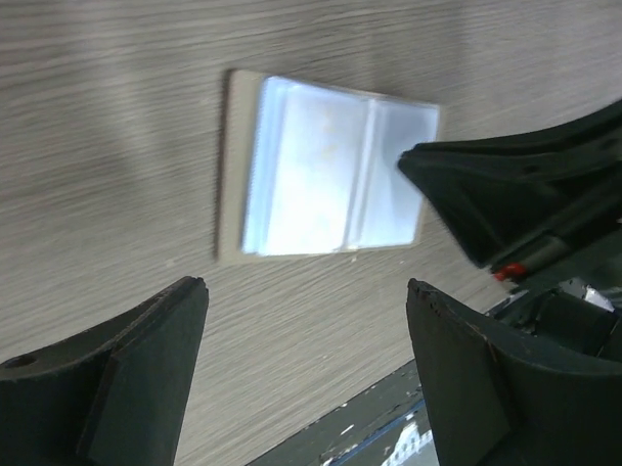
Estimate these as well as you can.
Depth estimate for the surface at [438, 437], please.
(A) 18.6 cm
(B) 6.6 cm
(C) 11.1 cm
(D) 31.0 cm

C

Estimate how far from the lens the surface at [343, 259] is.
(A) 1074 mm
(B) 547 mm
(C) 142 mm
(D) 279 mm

D

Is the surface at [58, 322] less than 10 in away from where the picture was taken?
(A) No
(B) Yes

B

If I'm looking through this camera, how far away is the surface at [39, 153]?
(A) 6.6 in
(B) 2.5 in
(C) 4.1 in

A

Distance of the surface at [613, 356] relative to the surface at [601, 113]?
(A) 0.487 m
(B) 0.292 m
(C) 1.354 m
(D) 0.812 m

B

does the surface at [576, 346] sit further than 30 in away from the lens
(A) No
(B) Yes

A

